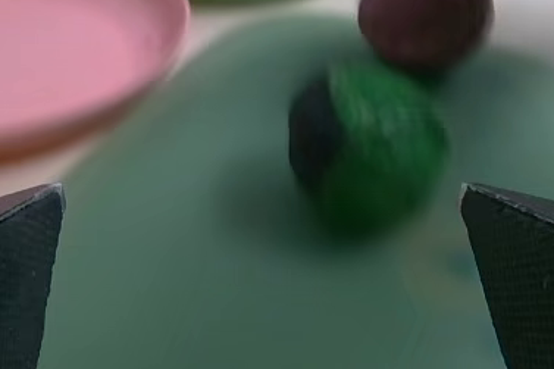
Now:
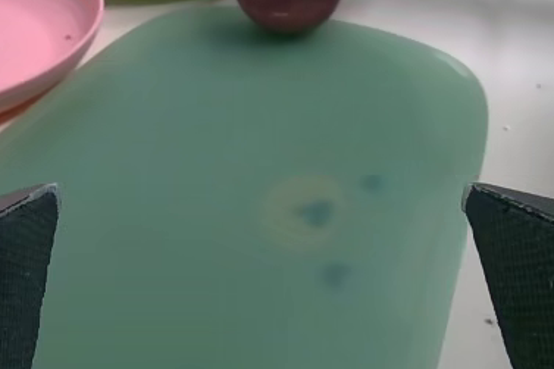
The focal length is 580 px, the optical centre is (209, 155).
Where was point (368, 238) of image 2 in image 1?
hidden
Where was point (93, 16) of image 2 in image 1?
[178, 23]
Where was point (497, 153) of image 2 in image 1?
out of view
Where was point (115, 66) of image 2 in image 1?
[202, 79]
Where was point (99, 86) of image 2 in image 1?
[187, 101]
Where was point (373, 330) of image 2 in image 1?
out of view
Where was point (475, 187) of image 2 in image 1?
on the gripper
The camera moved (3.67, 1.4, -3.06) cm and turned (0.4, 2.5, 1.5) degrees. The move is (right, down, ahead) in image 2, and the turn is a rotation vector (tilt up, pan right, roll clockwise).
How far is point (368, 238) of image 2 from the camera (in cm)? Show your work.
Match in image 1: hidden, so can't triangulate
Depth ≈ 23.1 cm
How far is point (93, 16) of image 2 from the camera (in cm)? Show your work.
Match in image 1: (178, 23)
Lens distortion: small
With the camera's turn undone = (178, 23) rotated by (-0.4, -2.5, -1.5) degrees = (149, 28)
Disparity in x = 149 − 93 = 56 px
Pixels from centre = 149 − 209 = -60 px
Depth = (focal length × move right − pixels from centre × move ahead) / disparity = (580 × 3.67 − (-60) × (-3.06)) / 56 = (2128.6 − 183.6) / 56 = 1945 / 56 = 34.7 cm
